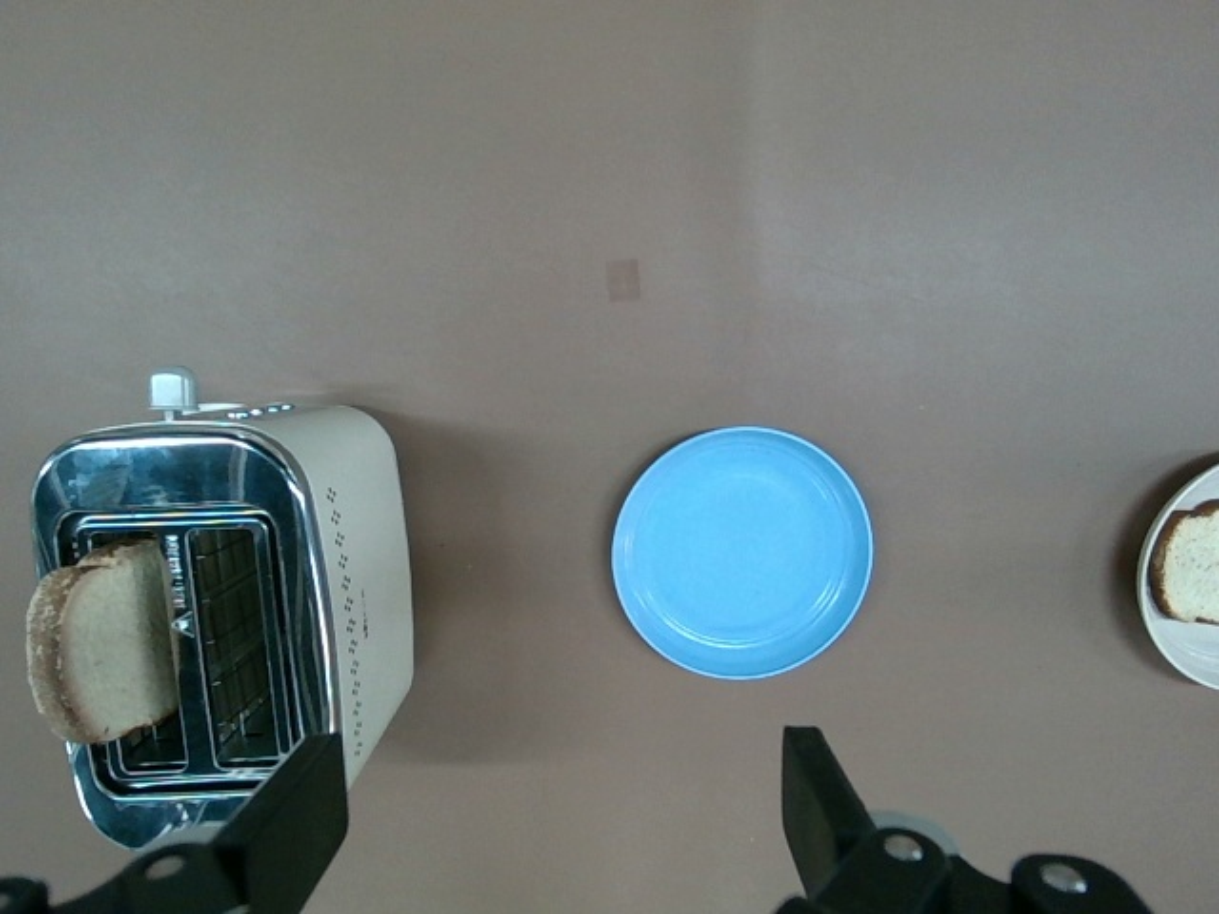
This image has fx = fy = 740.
the bread slice at (96, 638) actual length (cm) ... 9.8
the bread slice at (96, 638) camera distance (cm) ... 37.1
